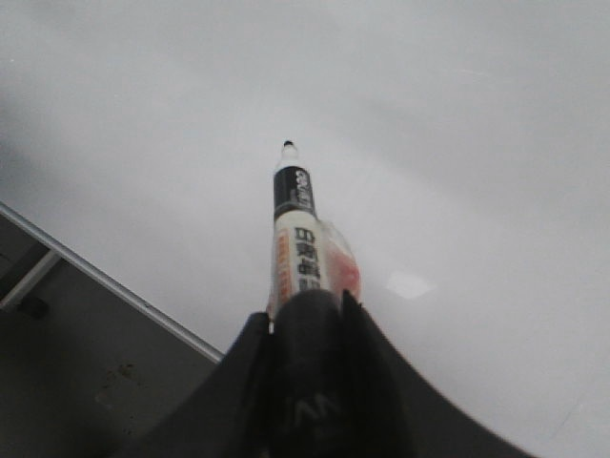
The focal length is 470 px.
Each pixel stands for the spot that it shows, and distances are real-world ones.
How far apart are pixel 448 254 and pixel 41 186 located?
16.77 inches

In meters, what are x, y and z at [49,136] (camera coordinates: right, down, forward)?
(-0.247, -0.079, 0.462)

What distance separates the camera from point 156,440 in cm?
6.6

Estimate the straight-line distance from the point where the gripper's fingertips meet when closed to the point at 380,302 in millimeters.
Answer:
235

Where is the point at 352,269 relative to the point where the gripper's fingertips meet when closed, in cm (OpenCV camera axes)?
(2.0, -0.8, 10.3)

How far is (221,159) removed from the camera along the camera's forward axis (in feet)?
1.199

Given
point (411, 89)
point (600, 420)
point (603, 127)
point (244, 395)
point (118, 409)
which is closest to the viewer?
point (244, 395)

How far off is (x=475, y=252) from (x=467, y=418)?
0.238 meters

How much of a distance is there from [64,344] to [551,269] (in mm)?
1209

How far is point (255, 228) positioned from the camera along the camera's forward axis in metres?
0.376

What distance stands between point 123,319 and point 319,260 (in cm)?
119.3

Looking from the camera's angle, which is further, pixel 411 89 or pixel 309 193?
pixel 411 89

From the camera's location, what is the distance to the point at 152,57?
359 mm

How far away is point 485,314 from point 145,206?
30.1 centimetres

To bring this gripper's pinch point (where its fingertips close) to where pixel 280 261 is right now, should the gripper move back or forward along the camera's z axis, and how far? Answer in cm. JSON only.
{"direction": "forward", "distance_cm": 2.0}

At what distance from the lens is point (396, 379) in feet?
0.260

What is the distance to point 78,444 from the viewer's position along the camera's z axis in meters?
1.071

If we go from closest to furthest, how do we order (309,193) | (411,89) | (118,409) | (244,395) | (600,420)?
(244,395) < (309,193) < (411,89) < (600,420) < (118,409)

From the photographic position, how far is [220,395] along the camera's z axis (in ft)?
0.254

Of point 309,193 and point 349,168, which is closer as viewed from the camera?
point 309,193

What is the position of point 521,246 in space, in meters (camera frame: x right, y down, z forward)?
(0.128, 0.017, 0.275)

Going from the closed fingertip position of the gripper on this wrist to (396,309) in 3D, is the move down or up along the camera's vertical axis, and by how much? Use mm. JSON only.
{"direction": "down", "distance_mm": 34}

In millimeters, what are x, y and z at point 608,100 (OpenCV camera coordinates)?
(147, -56, 228)

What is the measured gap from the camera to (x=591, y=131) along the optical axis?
23.6 centimetres

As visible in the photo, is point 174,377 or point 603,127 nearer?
point 603,127

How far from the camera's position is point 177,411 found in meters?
0.072

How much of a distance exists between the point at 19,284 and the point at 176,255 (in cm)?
99.7
